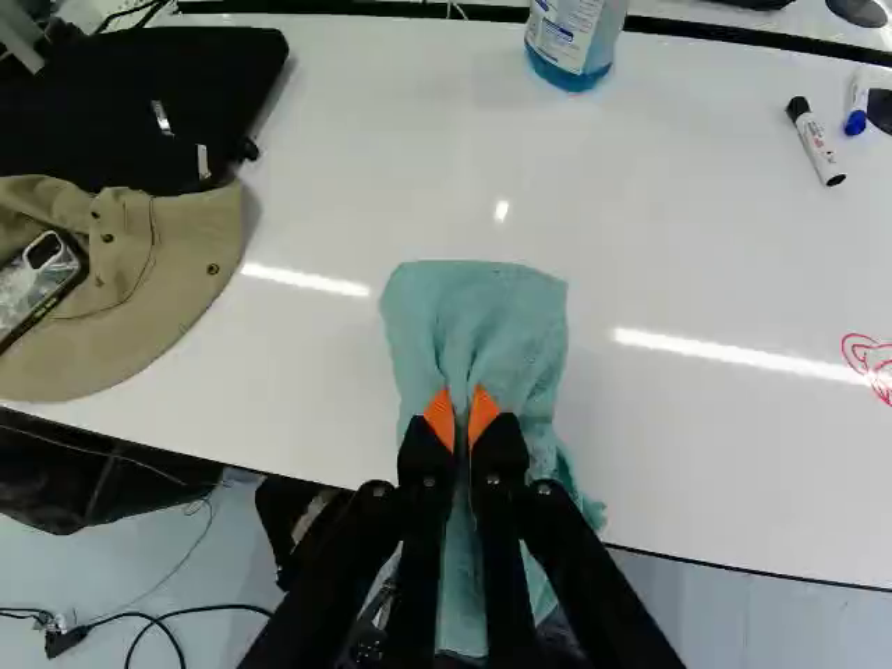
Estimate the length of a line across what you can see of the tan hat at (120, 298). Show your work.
Real size ≈ 18.2 cm
Edge pixels: (120, 188), (120, 381)
Size in pixels = 381 − 188 = 193 px
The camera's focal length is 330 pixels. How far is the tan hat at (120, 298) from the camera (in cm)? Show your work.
Depth = focal length × real size / size in pixels = 330 × 18.2 / 193 = 31.1 cm
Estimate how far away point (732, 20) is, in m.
0.420
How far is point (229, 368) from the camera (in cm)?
28.9
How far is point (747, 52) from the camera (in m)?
0.403
